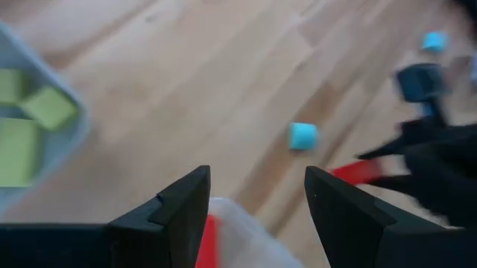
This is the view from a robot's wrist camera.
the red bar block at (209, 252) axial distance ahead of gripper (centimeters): 10.1
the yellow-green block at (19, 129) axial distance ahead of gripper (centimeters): 10.5
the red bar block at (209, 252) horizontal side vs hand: left
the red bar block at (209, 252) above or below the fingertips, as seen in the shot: below
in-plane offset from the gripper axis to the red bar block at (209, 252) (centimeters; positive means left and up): [4.3, -14.8]
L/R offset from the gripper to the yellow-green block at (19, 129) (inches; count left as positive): 8.2
